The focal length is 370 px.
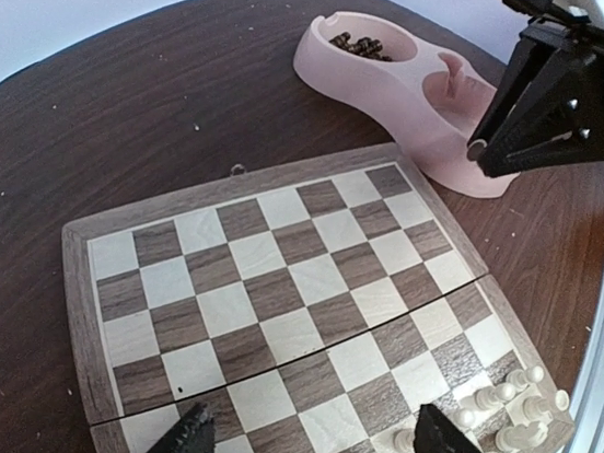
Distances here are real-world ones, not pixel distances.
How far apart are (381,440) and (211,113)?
0.317 metres

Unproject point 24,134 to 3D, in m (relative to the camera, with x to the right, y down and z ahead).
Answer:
(-0.294, -0.099, 0.307)

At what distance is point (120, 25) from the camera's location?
447mm

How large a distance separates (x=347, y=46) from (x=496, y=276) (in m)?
0.307

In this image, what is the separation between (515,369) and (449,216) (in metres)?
0.130

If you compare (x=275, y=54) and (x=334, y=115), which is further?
(x=275, y=54)

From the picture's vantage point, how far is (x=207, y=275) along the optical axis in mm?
225

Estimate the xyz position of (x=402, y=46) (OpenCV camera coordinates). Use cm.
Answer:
(12.5, -22.7, 41.5)

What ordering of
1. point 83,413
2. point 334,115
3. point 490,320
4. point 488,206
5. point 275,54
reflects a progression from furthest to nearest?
1. point 275,54
2. point 334,115
3. point 488,206
4. point 490,320
5. point 83,413

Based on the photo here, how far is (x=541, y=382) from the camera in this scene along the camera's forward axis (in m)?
0.207

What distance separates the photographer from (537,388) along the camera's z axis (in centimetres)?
20.4

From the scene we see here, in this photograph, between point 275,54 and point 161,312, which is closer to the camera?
point 161,312

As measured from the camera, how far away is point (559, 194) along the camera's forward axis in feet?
1.179

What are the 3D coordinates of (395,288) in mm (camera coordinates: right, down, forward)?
(62, 41, 237)

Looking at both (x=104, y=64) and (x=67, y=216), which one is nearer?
(x=67, y=216)

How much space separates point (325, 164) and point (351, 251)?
0.081m

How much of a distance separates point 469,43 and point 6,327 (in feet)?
2.433

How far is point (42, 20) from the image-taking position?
1.210ft

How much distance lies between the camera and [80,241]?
0.225 meters

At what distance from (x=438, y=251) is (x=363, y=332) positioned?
88 mm

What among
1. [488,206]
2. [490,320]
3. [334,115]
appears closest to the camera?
[490,320]

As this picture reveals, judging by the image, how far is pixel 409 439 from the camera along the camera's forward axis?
17.8 centimetres

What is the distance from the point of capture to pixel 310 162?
0.958ft
